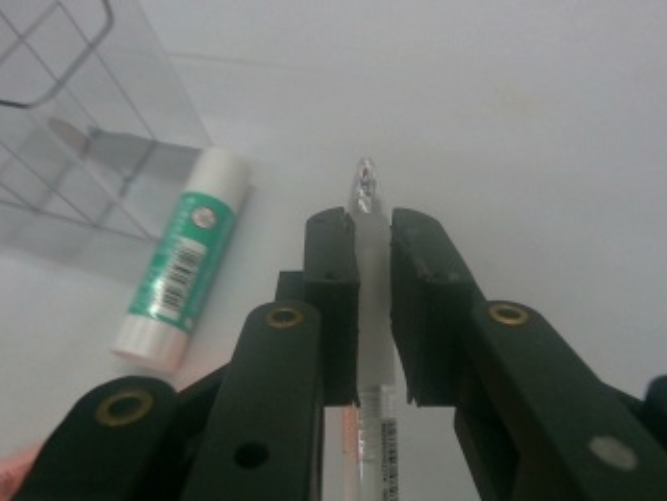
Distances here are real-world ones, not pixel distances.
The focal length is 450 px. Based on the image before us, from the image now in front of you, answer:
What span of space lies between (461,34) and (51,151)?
0.219 metres

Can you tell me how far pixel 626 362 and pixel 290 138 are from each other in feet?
0.581

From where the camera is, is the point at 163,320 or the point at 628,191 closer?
the point at 163,320

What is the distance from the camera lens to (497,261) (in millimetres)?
184

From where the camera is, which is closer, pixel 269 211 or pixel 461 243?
pixel 461 243

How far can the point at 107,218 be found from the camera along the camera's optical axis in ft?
0.717

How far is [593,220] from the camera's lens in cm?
18.8

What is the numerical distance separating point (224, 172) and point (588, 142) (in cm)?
16.8

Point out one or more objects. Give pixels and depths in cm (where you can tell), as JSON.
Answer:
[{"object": "organizer", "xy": [53, 115], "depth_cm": 14.4}, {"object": "glue stick", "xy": [182, 255], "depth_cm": 17.9}, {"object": "table", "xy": [572, 157], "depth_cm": 20.5}, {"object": "slim clear pen", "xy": [367, 197]}]

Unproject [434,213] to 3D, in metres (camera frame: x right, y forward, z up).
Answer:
(0.045, 0.200, 0.016)

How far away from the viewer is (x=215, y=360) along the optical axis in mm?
180

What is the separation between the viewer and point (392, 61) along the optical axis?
10.07 inches

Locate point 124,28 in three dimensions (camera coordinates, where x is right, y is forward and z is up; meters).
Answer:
(-0.074, 0.159, 0.078)

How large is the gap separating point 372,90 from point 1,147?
0.564ft

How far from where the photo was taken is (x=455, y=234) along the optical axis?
0.193m

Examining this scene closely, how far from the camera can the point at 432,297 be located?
77mm

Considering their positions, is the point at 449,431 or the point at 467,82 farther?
the point at 467,82

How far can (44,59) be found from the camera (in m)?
0.181
